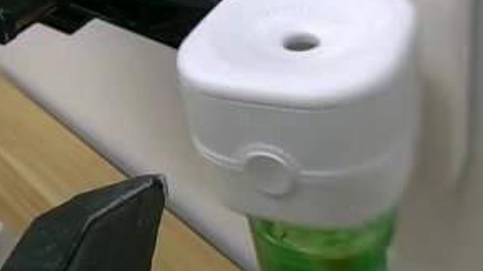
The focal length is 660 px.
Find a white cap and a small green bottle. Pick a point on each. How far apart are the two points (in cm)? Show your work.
White cap: pixel (297, 68), depth ≈ 14.6 cm
Small green bottle: pixel (312, 266), depth ≈ 18.5 cm
Gap across the image ≈ 5.3 cm
Depth gap = 18.5 − 14.6 = 3.9 cm
Distance = √(gap across the image² + depth gap²) = √(5.3² + 3.9²) = 6.6 cm
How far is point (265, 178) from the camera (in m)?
0.153
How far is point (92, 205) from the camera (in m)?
0.085
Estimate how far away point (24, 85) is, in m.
0.585
